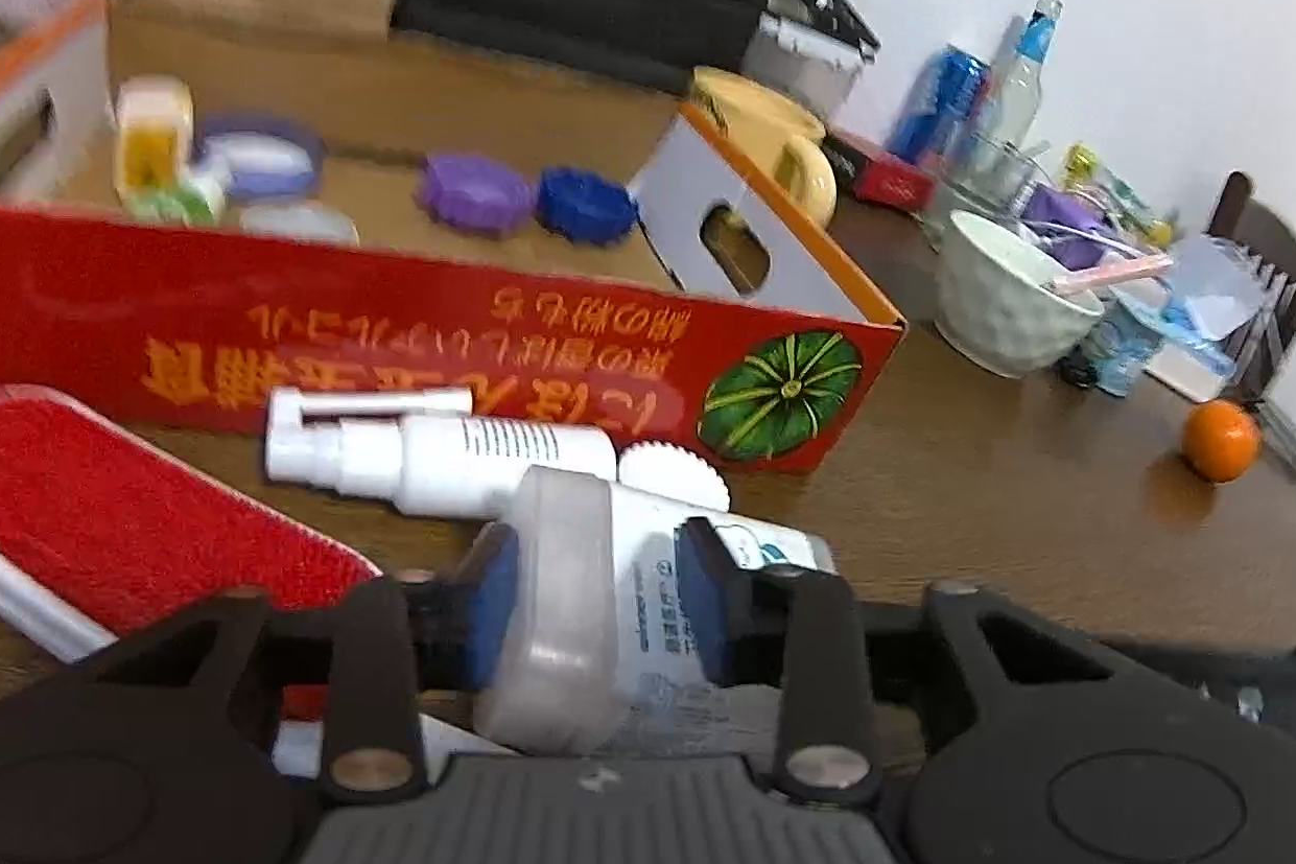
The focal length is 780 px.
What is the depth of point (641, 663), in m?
0.139
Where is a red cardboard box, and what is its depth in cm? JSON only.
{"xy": [743, 344], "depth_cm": 24.0}
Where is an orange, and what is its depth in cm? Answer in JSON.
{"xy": [1219, 438], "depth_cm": 43.6}
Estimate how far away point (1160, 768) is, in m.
0.048
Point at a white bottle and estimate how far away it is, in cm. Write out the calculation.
Location: (436, 462)
Edge pixels: (433, 516), (448, 401)
Size in the image = √((448 − 433)² + (516 − 401)²) = 116 px
Actual size ≈ 3.2 cm
Distance = focal length × actual size ÷ size in the image = 780 × 3.2 ÷ 116 = 21.5 cm
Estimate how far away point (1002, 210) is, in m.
0.640
